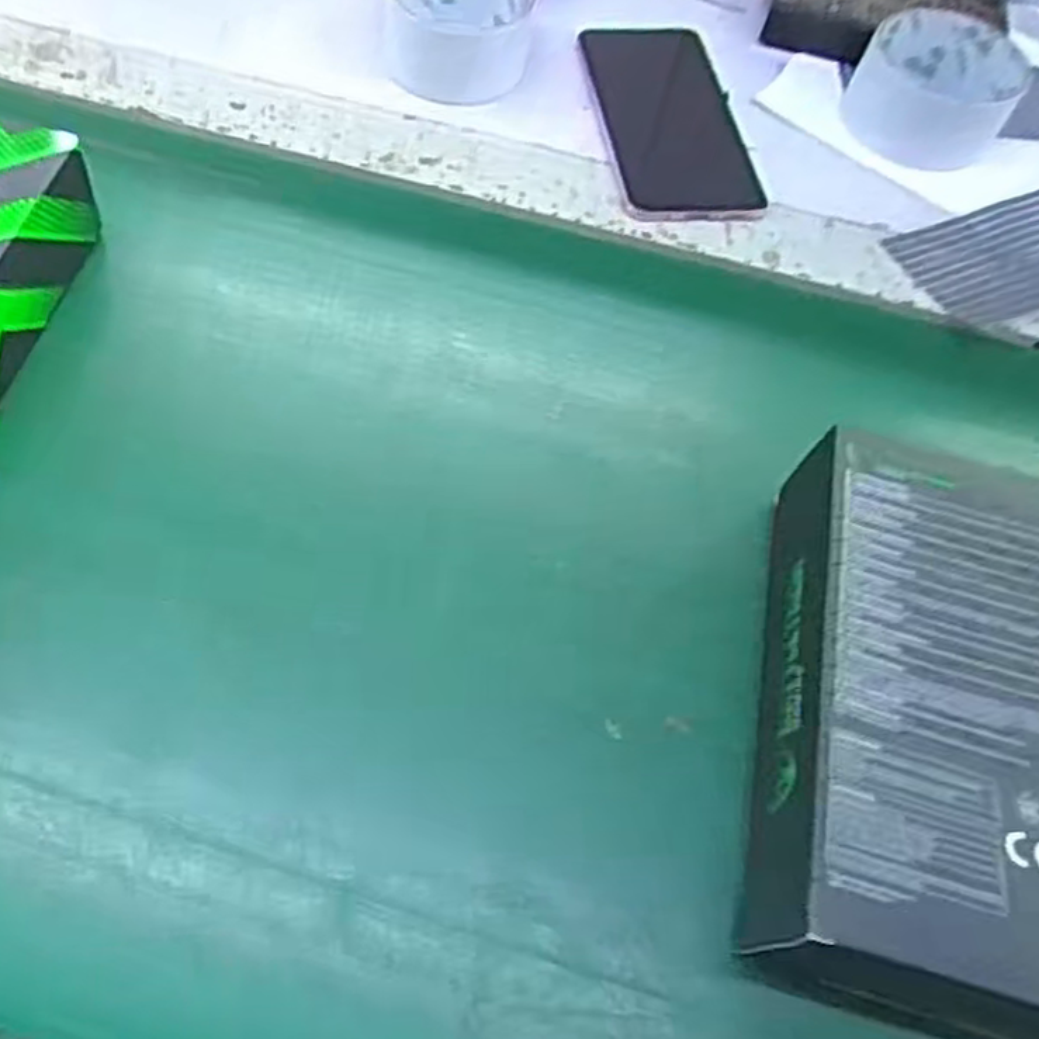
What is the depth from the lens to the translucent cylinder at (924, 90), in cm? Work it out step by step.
Opposite edges: (972, 17), (896, 165)
Physical size parallel to the image plane ≈ 9.1 cm
Apparent size = √((972 - 896)² + (165 - 17)²) = 166 px
Focal length ≈ 990 px
Depth = focal length × physical size / apparent size = 990 × 9.1 / 166 = 54.3 cm
